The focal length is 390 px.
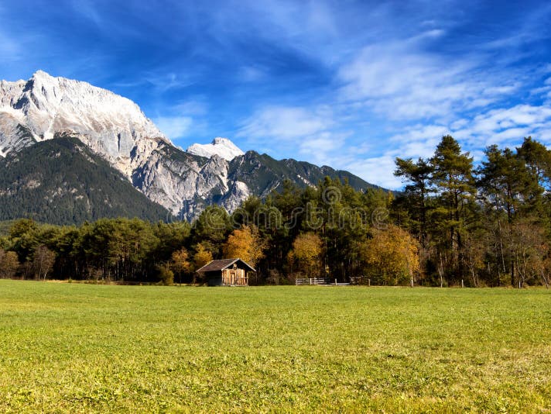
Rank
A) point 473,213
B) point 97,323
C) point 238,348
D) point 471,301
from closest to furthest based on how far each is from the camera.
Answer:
1. point 238,348
2. point 97,323
3. point 471,301
4. point 473,213

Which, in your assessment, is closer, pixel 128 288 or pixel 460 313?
pixel 460 313

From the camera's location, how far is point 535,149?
1955 inches

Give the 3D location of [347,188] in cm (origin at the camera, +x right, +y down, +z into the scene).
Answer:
(1447, -380, 7916)

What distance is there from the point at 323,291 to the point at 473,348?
115 feet

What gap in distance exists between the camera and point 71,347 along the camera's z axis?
502 inches

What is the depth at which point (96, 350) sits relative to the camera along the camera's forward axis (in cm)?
1219

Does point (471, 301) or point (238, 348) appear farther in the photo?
point (471, 301)

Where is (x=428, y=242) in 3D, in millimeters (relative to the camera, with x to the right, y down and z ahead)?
(23931, 5525, 61153)

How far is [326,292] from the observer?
42.2 m

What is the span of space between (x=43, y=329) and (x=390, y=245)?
5128 centimetres

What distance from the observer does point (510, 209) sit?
167 ft

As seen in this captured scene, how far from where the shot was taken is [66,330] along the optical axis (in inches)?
648

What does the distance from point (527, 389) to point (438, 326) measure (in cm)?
855

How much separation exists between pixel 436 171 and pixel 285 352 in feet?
161

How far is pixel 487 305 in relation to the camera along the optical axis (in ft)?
73.1

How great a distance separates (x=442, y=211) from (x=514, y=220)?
27.1ft

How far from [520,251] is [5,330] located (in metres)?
49.0

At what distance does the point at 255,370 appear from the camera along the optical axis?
9377 mm

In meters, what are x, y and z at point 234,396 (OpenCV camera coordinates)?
(-0.77, 3.62, 7.54)

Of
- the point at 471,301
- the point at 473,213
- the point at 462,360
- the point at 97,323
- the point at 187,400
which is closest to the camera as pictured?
the point at 187,400

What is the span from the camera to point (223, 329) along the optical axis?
16.5 meters

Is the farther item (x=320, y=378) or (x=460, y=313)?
(x=460, y=313)
